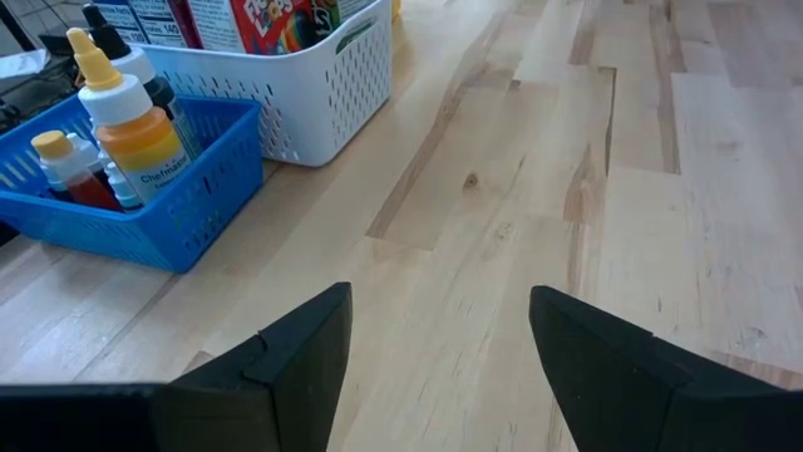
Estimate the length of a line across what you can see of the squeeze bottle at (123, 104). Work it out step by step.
Actual size ~ 2.9 cm
Edges: (96, 125), (144, 89)
Size in the image = sqrt((144 - 96)**2 + (125 - 89)**2) = 60 px
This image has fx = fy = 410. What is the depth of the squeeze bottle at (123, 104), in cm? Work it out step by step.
Depth = focal length * actual size / size in the image = 410 * 2.9 / 60 = 19.8 cm
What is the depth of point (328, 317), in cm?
8.4
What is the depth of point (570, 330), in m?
0.085
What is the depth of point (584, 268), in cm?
21.4
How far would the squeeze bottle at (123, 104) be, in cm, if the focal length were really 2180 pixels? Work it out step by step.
Depth = focal length * actual size / size in the image = 2180 * 2.9 / 60 = 105.4 cm
